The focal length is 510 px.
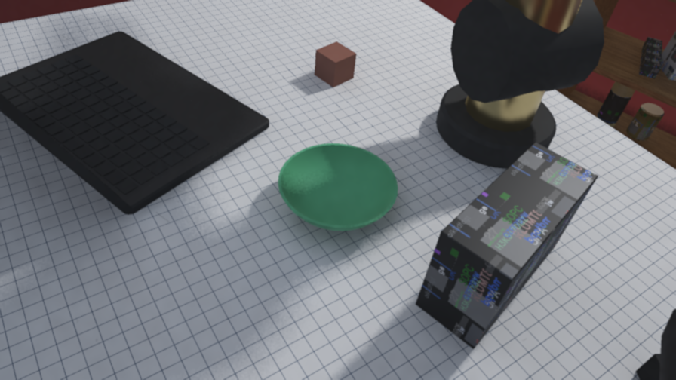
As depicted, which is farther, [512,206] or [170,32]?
[170,32]

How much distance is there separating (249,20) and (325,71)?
7.93 inches

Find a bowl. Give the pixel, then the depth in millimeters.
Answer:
[337, 186], 558 millimeters

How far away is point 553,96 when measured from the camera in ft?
2.392

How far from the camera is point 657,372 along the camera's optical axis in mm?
410

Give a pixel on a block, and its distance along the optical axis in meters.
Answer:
(335, 64), 0.672 meters

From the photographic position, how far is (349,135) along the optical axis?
62.9 cm

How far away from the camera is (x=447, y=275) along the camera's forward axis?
41.2 cm

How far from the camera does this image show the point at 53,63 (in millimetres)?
662

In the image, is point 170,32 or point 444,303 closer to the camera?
point 444,303

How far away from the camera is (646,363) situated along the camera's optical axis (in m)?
0.422

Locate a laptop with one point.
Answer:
(126, 117)

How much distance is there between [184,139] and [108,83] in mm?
153

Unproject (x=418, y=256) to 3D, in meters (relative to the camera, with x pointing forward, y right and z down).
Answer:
(0.504, 0.080, 0.066)

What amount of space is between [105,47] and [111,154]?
22.9 centimetres

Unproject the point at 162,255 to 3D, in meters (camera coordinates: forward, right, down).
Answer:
(0.480, -0.165, 0.062)

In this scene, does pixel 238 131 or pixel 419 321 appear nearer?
pixel 419 321

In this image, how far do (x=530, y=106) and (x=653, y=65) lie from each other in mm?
1203

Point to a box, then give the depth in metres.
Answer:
(501,241), 0.388 metres

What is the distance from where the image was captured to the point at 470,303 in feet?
1.343

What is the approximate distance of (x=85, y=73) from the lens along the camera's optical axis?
2.145 ft
